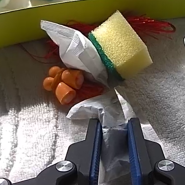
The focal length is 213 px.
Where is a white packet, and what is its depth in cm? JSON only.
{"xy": [75, 51], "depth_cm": 12.4}
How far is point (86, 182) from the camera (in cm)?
7.0
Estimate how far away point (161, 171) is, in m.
0.072
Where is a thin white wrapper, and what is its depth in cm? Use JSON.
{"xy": [109, 111], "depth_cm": 11.6}
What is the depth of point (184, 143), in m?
0.133
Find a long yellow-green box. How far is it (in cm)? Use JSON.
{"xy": [78, 15], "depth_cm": 16.7}
